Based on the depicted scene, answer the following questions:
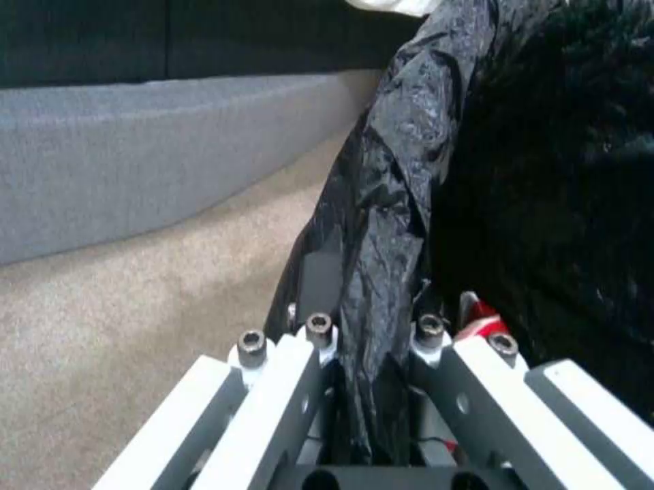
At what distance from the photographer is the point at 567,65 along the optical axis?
0.165 meters

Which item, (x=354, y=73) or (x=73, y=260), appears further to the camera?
(x=354, y=73)

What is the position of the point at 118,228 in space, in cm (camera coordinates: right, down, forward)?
(-29.8, -1.9, 46.4)

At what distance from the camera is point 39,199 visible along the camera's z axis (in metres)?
0.369

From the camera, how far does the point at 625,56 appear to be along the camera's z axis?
0.507ft

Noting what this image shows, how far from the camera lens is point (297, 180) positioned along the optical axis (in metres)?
0.732

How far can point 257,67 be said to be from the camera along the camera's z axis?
507mm

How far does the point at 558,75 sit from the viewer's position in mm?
168

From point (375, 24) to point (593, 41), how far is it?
1.765 ft

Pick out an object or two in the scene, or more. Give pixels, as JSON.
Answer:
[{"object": "black bag", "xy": [388, 224]}]

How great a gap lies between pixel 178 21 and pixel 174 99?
0.242ft

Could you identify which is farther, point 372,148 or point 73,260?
point 73,260

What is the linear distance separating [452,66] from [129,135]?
1.293ft

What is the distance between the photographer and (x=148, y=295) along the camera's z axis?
1.528ft

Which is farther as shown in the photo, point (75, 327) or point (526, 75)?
point (75, 327)

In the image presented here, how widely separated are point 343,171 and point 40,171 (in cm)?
38.4

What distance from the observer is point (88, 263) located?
0.453 meters

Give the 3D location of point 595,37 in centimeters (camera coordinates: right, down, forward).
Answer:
(12.8, -7.5, 15.6)
